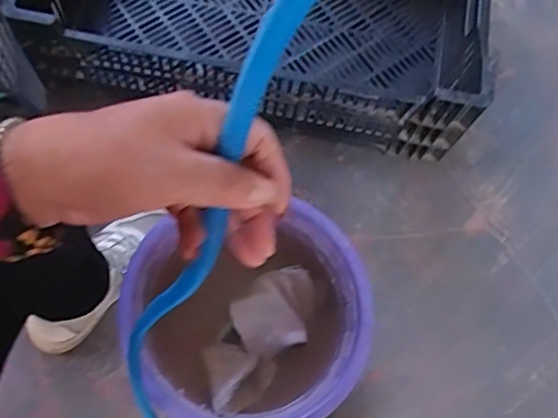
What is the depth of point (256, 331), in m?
0.704
